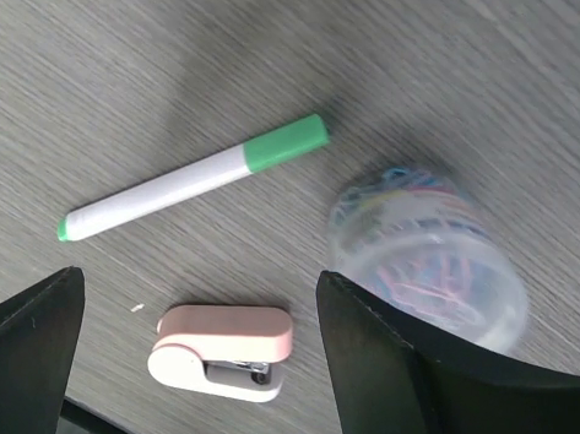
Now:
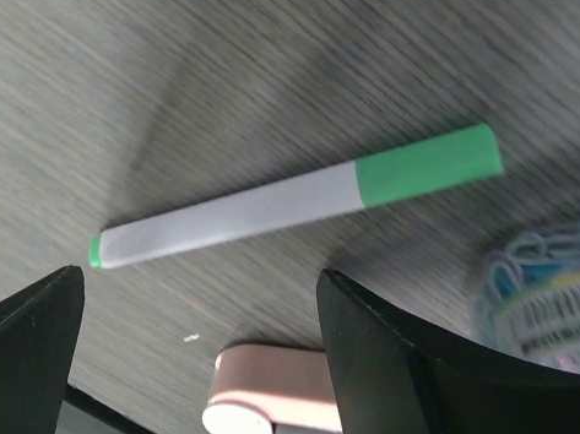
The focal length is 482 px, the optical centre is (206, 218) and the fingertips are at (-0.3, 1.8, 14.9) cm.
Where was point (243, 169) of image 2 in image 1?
[170, 155]
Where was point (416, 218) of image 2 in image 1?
[287, 184]
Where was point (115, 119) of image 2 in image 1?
[81, 124]
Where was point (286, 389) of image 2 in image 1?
[212, 330]
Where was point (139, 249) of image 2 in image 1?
[94, 225]
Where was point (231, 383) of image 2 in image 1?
[170, 332]
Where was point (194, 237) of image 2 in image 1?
[135, 210]
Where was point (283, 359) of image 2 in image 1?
[210, 313]
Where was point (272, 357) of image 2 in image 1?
[202, 312]
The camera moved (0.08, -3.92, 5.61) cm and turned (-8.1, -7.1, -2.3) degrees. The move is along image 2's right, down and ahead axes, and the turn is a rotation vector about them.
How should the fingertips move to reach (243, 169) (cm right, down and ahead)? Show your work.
Match in image 1: (170, 155)
Lens distortion: small
With the camera's turn undone = (170, 155) rotated by (8.1, 7.1, 2.3) degrees = (234, 84)
Disparity in y = 84 - 169 = -85 px
Pixels from centre = 84 - 218 = -134 px
Depth = (focal length * move down - pixels from centre * move ahead) / disparity = (482 * (-3.92) - (-134) * 5.61) / (-85) = (-1889.44 - (-751.74)) / (-85) = -1137.7 / (-85) = 13.4 cm
Right of the camera = (x - centre x) * depth / focal length = (243 - 206) * 13.4 / 482 = 1.0 cm
Down from the camera = (y - centre y) * depth / focal length = (169 - 218) * 13.4 / 482 = -1.4 cm
Offset = (right, down, depth) - fingertips = (1.0, -1.4, 13.4) - (-0.3, 1.8, 14.9) = (1.3, -3.2, -1.5) cm
Between the fingers? no
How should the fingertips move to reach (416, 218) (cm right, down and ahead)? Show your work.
Match in image 1: (287, 184)
Lens distortion: small
With the camera's turn undone = (287, 184) rotated by (8.1, 7.1, 2.3) degrees = (355, 117)
Disparity in y = 117 - 218 = -101 px
Pixels from centre = 117 - 218 = -101 px
Depth = (focal length * move down - pixels from centre * move ahead) / disparity = (482 * (-3.92) - (-101) * 5.61) / (-101) = (-1889.44 - (-566.61)) / (-101) = -1322.83 / (-101) = 13.1 cm
Right of the camera = (x - centre x) * depth / focal length = (416 - 206) * 13.1 / 482 = 5.7 cm
Down from the camera = (y - centre y) * depth / focal length = (218 - 218) * 13.1 / 482 = 0.0 cm
Offset = (right, down, depth) - fingertips = (5.7, 0.0, 13.1) - (-0.3, 1.8, 14.9) = (6.0, -1.8, -1.8) cm
Between the fingers? no
